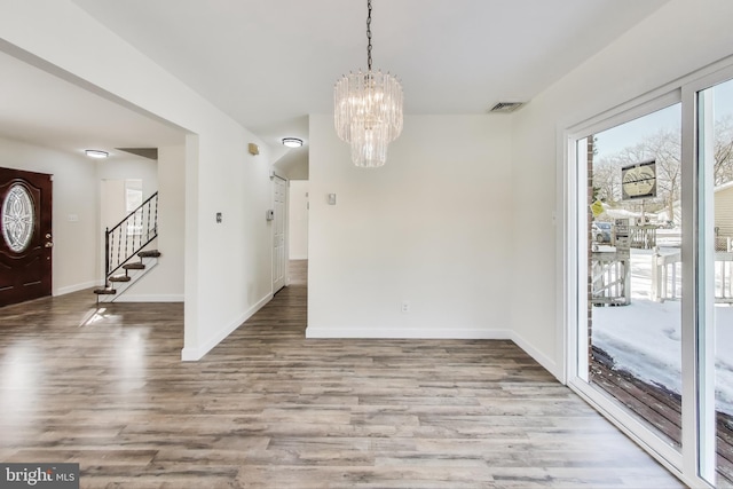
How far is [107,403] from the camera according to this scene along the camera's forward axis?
7.48ft

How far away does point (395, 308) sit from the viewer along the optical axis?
3635 mm

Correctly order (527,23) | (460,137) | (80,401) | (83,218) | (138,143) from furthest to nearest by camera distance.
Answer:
(83,218)
(138,143)
(460,137)
(80,401)
(527,23)

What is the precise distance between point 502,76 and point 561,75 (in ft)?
1.63

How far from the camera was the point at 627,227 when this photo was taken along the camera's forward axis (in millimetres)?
2182

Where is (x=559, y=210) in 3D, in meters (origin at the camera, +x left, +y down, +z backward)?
(-1.70, -0.30, -2.63)

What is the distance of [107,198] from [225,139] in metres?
5.03

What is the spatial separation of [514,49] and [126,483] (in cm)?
363

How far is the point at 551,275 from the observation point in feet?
9.13

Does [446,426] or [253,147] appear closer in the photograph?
[446,426]

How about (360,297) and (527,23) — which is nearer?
(527,23)

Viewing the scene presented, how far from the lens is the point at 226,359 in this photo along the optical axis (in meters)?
3.06

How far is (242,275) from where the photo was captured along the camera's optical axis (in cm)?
414

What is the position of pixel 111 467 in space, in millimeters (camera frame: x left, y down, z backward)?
(1433, 1256, -1678)

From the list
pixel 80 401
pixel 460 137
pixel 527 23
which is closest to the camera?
pixel 527 23

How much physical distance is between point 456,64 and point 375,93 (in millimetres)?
1017

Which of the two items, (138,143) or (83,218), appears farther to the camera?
(83,218)

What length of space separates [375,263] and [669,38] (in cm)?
287

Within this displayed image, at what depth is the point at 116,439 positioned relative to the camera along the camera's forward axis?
191 centimetres

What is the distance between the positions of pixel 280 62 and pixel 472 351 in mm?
3311

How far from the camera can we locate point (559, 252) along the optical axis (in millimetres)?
2645

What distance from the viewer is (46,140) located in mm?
4867

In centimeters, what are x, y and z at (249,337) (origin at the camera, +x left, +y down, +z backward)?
(143, 113, -363)
